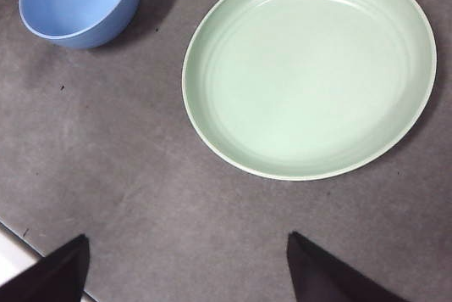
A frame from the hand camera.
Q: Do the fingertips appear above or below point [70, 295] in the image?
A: The fingertips appear above point [70, 295] in the image.
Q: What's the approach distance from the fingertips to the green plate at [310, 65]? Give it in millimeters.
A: Roughly 240 mm ahead of the tips.
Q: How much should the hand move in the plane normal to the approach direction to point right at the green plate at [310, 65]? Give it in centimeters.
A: Go 10.8 cm to the right and 2.2 cm up.
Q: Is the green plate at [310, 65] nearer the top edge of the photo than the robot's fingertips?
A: Yes.
